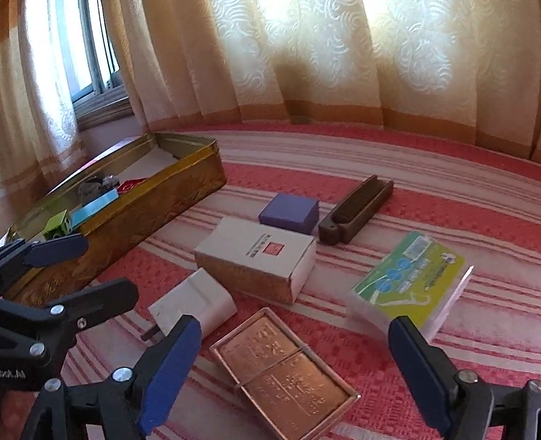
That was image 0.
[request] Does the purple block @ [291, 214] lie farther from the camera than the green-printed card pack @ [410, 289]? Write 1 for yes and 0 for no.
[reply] 1
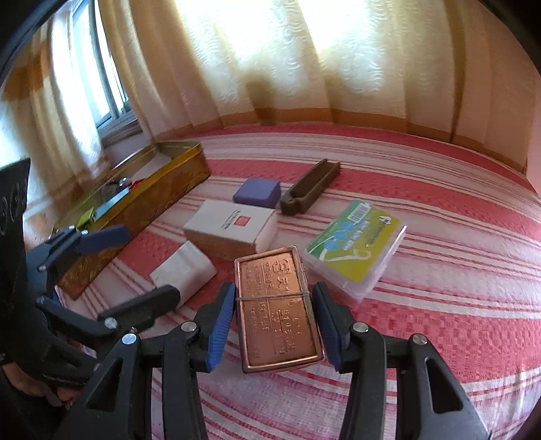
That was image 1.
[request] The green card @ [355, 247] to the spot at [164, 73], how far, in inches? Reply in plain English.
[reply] The Euclidean distance from the green card @ [355, 247] to the spot at [164, 73] measures 22.4 inches.
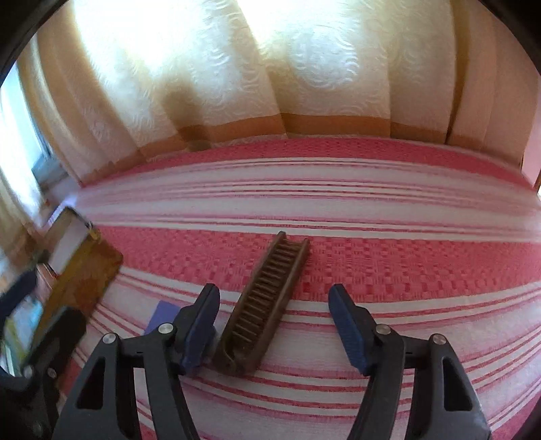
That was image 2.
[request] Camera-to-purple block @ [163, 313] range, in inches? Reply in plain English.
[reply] The estimated depth of the purple block @ [163, 313] from the camera is 4.4 inches.
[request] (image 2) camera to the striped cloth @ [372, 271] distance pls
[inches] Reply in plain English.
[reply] Measured from the camera, the striped cloth @ [372, 271] is 5.1 inches away.
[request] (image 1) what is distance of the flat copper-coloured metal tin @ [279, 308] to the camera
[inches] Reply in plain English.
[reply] The flat copper-coloured metal tin @ [279, 308] has a depth from the camera of 4.2 inches.
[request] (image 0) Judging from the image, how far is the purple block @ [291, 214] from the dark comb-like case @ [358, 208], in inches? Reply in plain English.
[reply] Measured point to point, the purple block @ [291, 214] and the dark comb-like case @ [358, 208] are 2.2 inches apart.
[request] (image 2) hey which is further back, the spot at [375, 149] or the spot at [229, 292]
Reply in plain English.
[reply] Between the spot at [229, 292] and the spot at [375, 149], the one that lies farther from the camera is the spot at [375, 149].
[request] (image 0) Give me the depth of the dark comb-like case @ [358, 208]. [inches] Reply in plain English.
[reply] The scene depth at the dark comb-like case @ [358, 208] is 8.6 inches.
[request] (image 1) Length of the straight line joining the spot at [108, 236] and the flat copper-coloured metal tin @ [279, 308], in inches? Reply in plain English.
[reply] The spot at [108, 236] and the flat copper-coloured metal tin @ [279, 308] sit about 6.4 inches from each other.
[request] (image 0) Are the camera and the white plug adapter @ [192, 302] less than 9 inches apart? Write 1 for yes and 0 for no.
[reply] 1
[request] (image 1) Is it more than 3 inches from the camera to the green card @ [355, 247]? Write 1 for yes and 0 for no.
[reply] 1
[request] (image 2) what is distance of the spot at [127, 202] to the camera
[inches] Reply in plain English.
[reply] Looking through the camera, the spot at [127, 202] is about 10.0 inches away.
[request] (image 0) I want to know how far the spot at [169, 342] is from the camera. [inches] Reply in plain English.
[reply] In camera coordinates, the spot at [169, 342] has a depth of 3.4 inches.
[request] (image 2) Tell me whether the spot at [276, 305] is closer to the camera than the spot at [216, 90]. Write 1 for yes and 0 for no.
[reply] 1
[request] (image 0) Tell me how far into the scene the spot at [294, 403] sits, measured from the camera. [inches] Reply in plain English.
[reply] Looking through the camera, the spot at [294, 403] is about 4.0 inches away.
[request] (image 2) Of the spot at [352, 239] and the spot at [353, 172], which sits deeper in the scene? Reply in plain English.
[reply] Of the spot at [352, 239] and the spot at [353, 172], the more distant from the viewpoint is the spot at [353, 172].
